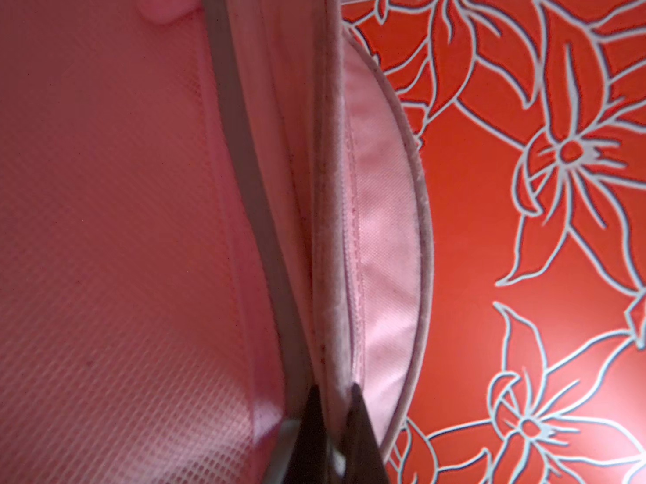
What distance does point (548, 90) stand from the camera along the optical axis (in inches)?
15.17

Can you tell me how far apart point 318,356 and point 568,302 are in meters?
0.503

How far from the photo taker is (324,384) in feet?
0.245

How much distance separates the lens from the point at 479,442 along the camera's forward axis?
1.675 feet

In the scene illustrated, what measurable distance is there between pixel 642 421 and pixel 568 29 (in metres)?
0.522

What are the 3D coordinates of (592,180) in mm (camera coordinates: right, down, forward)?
(367, -78, 385)

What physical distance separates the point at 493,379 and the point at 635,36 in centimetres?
48.2

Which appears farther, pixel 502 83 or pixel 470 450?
pixel 470 450

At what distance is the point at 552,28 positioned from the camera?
0.372 metres

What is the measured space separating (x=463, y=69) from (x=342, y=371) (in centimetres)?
48.2

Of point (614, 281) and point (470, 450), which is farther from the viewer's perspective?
point (470, 450)

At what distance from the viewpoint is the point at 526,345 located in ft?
1.487

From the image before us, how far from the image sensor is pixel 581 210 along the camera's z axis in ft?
1.297

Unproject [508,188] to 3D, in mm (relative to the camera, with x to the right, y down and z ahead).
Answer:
(275, -75, 424)

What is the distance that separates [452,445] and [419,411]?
7.6cm

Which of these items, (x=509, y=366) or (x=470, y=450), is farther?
(x=470, y=450)

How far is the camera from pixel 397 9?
438mm

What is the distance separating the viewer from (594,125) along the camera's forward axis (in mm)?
374

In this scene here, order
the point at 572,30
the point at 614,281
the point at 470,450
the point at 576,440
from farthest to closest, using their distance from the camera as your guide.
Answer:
the point at 470,450 > the point at 576,440 > the point at 614,281 > the point at 572,30

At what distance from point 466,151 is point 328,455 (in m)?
0.457

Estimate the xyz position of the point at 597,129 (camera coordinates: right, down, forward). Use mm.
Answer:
(365, -140, 373)

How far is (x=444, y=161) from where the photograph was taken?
451 mm

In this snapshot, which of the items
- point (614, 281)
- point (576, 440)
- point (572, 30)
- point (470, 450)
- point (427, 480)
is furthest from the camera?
point (427, 480)
